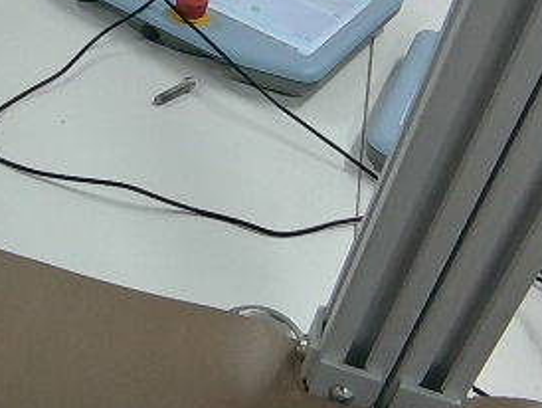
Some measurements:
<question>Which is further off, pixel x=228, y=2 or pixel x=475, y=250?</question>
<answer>pixel x=228, y=2</answer>
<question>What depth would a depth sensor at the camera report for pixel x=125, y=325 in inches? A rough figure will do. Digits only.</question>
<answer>17</answer>
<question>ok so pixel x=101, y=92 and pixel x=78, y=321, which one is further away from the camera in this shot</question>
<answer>pixel x=101, y=92</answer>
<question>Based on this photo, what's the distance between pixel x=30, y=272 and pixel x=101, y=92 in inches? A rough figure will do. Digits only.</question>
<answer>12</answer>
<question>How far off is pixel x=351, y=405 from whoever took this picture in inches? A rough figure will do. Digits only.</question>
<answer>16</answer>
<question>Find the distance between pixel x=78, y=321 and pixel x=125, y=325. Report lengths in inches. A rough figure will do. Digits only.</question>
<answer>1</answer>
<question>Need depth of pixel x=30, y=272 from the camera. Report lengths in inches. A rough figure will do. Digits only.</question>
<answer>18</answer>
